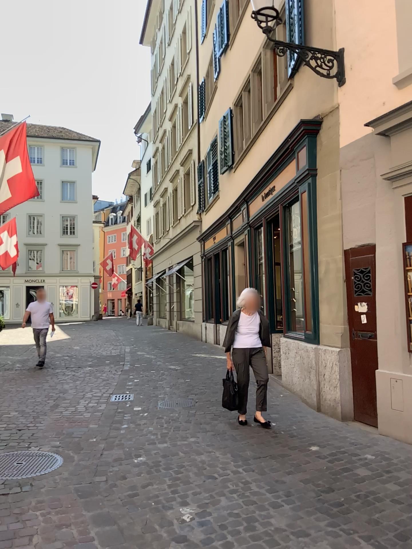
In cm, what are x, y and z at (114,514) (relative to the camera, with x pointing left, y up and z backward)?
(62, -161, -304)

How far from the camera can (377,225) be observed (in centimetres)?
458

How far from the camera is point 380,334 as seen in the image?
4.51 metres

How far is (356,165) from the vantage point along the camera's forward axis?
15.8 ft

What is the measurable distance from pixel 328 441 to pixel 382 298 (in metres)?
1.47

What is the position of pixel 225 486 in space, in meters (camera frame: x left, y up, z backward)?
(-0.14, -1.59, -3.40)

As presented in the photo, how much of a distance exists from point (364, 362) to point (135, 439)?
2.46 metres

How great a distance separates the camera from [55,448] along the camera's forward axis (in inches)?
169

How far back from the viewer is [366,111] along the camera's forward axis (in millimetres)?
4758

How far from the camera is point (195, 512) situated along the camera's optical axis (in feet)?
9.92

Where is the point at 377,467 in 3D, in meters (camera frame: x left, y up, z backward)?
(-1.35, -1.54, -3.61)

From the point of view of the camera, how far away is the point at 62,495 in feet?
10.8

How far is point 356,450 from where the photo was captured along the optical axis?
4000 mm

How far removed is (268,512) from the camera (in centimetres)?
297
